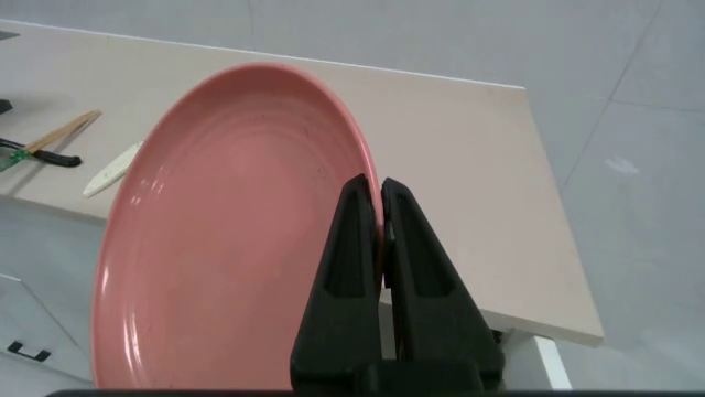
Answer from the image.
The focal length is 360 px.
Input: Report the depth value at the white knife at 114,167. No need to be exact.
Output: Somewhere near 47 cm.
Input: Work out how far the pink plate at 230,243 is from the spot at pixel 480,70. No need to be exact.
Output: Straight line: 74 cm.
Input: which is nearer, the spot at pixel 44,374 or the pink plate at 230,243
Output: I'd say the pink plate at 230,243.
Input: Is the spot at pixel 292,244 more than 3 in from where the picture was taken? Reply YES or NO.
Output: YES
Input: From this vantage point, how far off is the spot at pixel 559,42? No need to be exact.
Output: About 69 cm from the camera.
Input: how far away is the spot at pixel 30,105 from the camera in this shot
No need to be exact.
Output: Its depth is about 61 cm.
